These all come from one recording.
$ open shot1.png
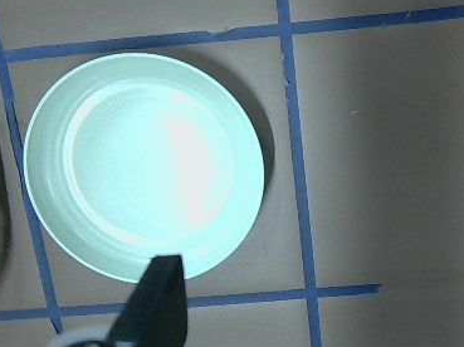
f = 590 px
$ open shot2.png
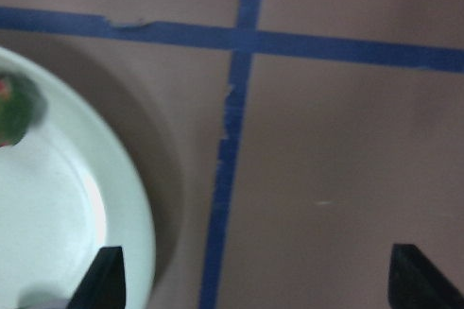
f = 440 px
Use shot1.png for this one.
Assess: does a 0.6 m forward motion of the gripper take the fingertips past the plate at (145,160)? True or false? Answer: True
